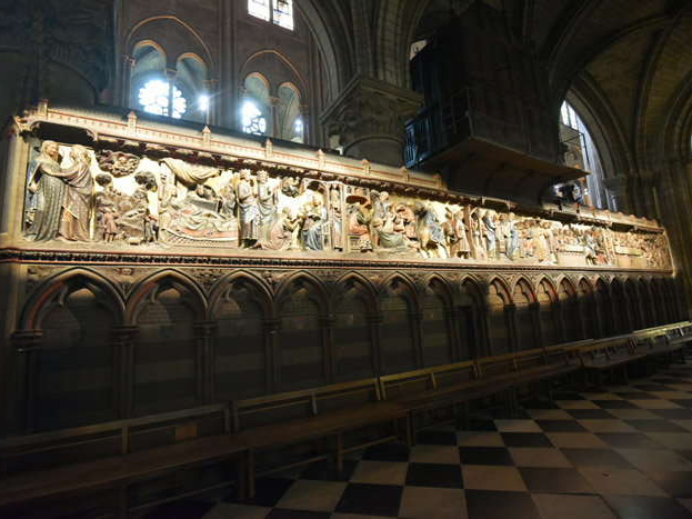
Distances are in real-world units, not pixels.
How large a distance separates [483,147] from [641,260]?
1060 centimetres

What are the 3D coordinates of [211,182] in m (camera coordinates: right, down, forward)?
(-2.14, -1.22, 5.63)

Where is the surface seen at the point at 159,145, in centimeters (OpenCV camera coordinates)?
(-275, -169, 522)

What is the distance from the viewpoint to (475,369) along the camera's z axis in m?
7.36

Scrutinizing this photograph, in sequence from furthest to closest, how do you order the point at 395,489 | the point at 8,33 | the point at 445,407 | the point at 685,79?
the point at 685,79
the point at 445,407
the point at 8,33
the point at 395,489

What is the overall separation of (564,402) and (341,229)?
5.77 m

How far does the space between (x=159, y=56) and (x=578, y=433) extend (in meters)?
19.2

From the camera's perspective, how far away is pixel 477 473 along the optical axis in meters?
4.45

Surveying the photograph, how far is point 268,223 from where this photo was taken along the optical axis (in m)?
5.92

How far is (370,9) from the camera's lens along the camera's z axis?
29.4ft

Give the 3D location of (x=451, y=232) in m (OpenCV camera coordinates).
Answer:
(2.44, -0.62, 8.29)

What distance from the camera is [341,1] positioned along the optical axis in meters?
9.05

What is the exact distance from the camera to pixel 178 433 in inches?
183

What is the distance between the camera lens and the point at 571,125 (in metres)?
27.5

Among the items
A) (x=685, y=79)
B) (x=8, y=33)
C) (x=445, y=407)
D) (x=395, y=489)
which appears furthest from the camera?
(x=685, y=79)

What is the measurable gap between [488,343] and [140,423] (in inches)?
283

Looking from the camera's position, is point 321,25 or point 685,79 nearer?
point 321,25

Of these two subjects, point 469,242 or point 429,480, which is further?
point 469,242

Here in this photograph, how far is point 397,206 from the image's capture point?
7.61 metres

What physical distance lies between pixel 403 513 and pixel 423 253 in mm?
5065

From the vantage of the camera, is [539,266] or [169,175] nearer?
[169,175]

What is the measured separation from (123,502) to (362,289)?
178 inches

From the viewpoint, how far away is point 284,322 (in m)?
5.92
